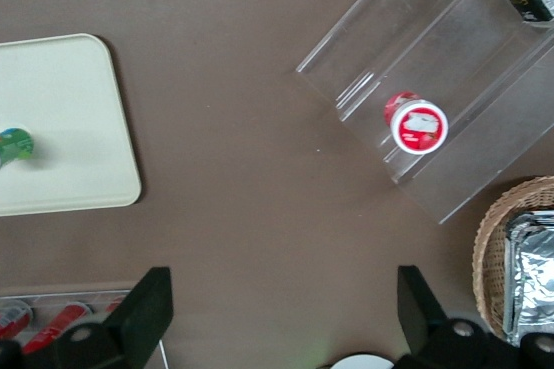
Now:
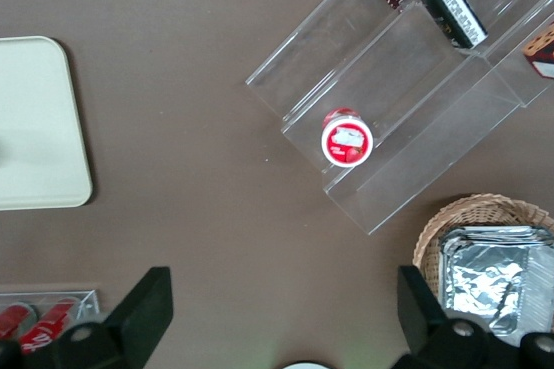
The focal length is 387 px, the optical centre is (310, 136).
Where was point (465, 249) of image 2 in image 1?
[535, 235]
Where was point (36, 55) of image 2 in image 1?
[79, 53]
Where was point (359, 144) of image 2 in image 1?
[433, 129]
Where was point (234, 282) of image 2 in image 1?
[287, 276]
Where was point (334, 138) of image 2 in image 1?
[406, 124]
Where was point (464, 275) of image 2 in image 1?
[530, 261]
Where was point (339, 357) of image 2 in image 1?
[394, 348]
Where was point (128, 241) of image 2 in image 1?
[179, 238]
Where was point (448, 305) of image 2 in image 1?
[517, 293]
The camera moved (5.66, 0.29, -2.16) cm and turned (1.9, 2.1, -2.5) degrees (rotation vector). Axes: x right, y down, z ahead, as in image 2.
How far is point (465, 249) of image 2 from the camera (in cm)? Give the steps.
In image 1: (535, 235)
Lens distortion: small
Corrected for the turn = (535, 235) rotated by (-1.9, -2.1, 2.5) degrees = (514, 256)
Shift in x = 514 − 465 = 49 px
Pixels from centre = 514 − 310 = 204 px
Depth = (focal length × move right − pixels from centre × move ahead) / shift = (387 × 5.66 − 204 × (-2.16)) / 49 = (2190.42 − (-440.64)) / 49 = 2631.06 / 49 = 53.7 cm
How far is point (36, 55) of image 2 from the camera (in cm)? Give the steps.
In image 1: (79, 53)
Lens distortion: small
Corrected for the turn = (79, 53) rotated by (-1.9, -2.1, 2.5) degrees = (65, 54)
Shift in x = 65 − 36 = 29 px
Pixels from centre = 65 − 310 = -245 px
Depth = (focal length × move right − pixels from centre × move ahead) / shift = (387 × 5.66 − (-245) × (-2.16)) / 29 = (2190.42 − 529.2) / 29 = 1661.22 / 29 = 57.3 cm
